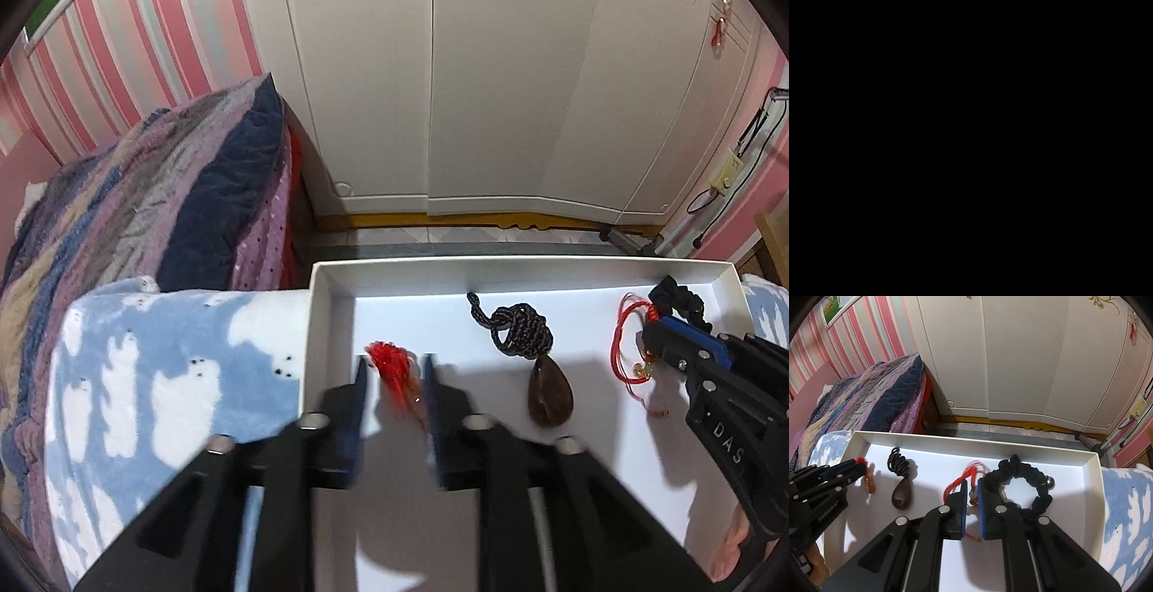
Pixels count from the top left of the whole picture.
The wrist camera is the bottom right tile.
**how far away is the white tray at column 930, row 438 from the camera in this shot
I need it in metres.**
0.141 m.

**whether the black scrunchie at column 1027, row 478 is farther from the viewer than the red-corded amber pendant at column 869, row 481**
Nope.

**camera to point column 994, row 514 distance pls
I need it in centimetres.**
Depth: 7.3 cm.

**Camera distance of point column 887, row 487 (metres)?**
0.146 m or so.

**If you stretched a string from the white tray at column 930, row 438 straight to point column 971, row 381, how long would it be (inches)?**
Roughly 30.1 in in a straight line.

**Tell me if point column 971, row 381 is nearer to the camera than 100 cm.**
Yep.

